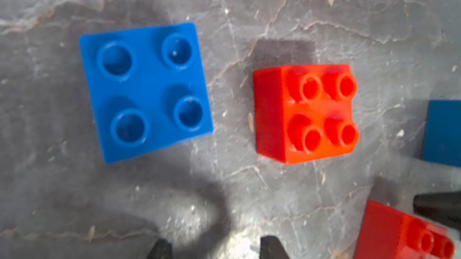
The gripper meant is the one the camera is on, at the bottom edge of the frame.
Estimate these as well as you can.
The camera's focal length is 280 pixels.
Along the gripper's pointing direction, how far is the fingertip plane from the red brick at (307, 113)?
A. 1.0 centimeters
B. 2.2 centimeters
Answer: B.
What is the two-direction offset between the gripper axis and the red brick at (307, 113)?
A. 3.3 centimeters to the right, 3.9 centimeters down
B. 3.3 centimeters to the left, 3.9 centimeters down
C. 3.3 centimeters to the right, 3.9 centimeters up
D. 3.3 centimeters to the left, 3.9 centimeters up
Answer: C.
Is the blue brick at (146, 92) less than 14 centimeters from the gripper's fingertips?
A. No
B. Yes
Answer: B.
